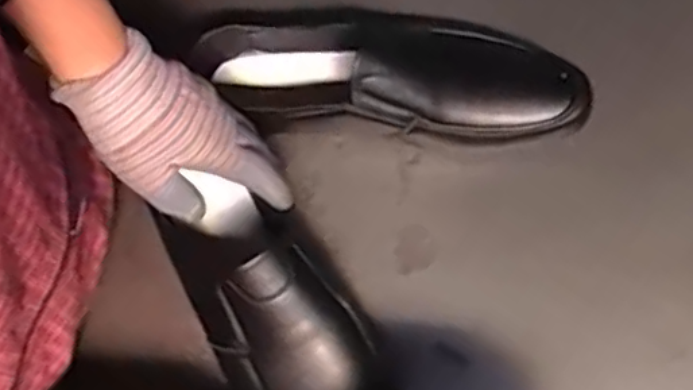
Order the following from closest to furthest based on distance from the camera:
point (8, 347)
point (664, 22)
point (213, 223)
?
point (8, 347)
point (213, 223)
point (664, 22)

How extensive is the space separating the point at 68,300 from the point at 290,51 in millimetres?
254

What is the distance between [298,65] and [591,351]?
0.306m

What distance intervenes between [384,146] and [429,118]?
0.205 ft

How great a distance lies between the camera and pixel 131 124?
1.454ft

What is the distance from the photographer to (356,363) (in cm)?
51.8

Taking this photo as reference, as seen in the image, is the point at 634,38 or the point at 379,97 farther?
the point at 634,38

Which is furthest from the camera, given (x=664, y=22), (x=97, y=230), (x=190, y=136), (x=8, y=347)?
(x=664, y=22)

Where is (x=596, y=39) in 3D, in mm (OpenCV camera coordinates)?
(288, -179, 904)

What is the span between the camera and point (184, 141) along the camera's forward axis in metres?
0.459

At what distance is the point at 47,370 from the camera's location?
51.1cm

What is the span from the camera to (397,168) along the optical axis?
1.970 feet

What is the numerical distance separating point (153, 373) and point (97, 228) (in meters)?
0.118

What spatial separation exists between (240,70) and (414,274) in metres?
0.207

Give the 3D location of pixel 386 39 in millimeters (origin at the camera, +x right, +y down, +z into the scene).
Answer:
(29, -111, 566)

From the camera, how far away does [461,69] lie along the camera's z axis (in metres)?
0.562

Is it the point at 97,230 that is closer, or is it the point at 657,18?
the point at 97,230

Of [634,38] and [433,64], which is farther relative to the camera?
[634,38]

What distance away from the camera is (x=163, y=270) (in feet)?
1.973

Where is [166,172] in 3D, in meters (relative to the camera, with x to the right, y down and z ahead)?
(-0.105, -0.013, 0.462)

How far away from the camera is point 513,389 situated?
55.8 centimetres

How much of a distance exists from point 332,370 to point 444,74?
0.219 m

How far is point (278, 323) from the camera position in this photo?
50.1cm
